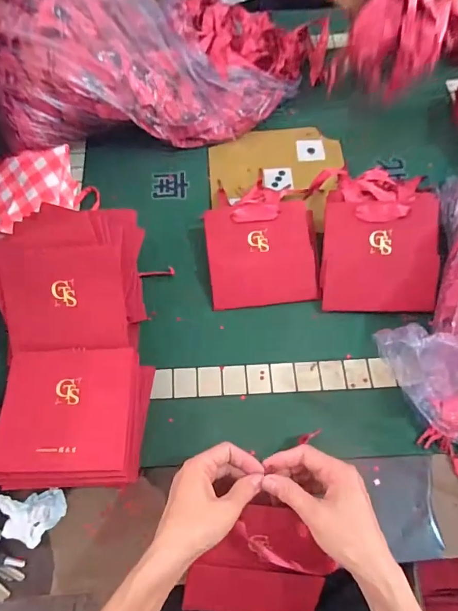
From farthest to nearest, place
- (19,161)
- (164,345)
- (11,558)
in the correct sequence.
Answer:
(19,161) > (164,345) > (11,558)

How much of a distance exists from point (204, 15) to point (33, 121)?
0.363m

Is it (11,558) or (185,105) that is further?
(185,105)

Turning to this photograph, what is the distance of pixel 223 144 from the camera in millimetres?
704

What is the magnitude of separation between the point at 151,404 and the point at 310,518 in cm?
22.8

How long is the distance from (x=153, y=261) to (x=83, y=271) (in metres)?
0.130

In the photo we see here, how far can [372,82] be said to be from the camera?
694 mm

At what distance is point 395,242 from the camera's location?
555mm

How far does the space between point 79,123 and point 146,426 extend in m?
0.468

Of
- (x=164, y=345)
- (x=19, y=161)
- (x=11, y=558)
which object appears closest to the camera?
(x=11, y=558)

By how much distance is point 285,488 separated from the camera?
36.0 centimetres

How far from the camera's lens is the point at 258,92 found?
718mm

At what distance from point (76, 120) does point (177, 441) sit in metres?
0.495

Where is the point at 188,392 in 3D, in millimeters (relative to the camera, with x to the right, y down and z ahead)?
(-52, 112, 497)

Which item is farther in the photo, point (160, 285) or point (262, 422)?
point (160, 285)

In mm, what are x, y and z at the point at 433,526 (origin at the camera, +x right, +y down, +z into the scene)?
(225, 244, 429)

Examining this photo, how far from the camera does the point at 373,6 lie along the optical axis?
65.5 cm

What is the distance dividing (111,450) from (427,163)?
64.2 centimetres

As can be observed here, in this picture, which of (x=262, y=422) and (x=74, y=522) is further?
(x=262, y=422)

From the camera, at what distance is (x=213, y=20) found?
766 millimetres

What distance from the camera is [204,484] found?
1.132ft

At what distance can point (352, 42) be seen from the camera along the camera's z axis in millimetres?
669

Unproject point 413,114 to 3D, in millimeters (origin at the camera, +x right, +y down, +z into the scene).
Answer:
(282, -284, 699)
